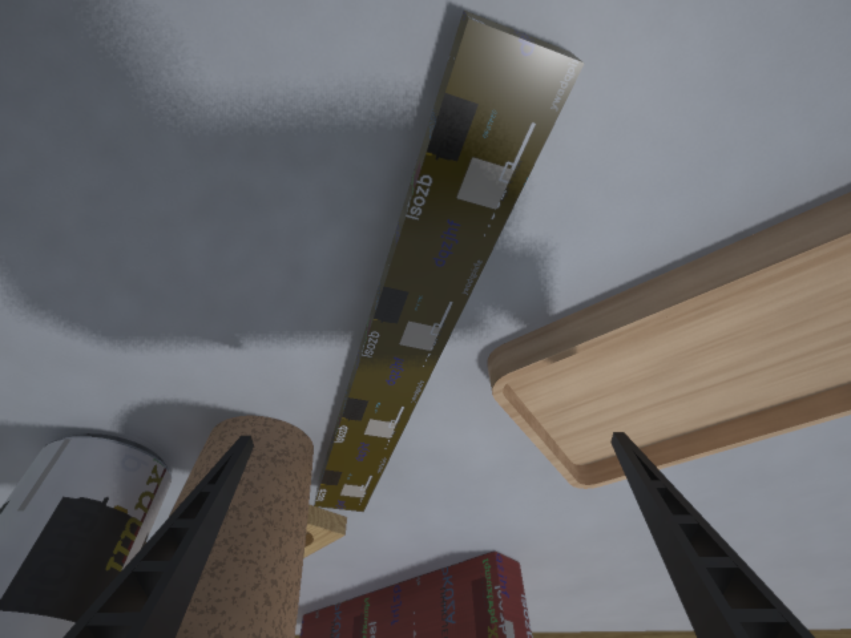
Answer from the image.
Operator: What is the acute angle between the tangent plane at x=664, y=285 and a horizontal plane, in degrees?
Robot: 90
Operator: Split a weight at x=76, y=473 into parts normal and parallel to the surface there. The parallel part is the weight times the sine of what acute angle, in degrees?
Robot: 90
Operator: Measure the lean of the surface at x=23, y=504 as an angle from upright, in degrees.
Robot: 0
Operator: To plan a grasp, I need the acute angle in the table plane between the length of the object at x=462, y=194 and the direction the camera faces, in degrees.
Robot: 19
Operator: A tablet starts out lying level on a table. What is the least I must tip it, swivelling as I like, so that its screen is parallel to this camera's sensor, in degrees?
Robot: 42
